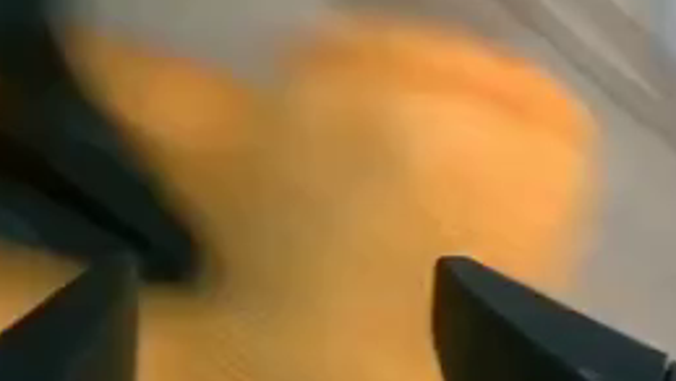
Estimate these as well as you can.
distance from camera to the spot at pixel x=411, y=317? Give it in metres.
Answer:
The depth is 0.172 m.
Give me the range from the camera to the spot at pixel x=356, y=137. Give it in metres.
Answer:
Somewhere near 0.166 m.
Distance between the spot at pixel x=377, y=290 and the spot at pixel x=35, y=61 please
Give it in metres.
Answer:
It's about 0.084 m.
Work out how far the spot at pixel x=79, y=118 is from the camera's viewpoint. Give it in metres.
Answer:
That's 0.177 m.
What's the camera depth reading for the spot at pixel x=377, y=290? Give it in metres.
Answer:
It's 0.172 m away.
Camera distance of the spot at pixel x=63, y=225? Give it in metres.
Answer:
Depth: 0.180 m.
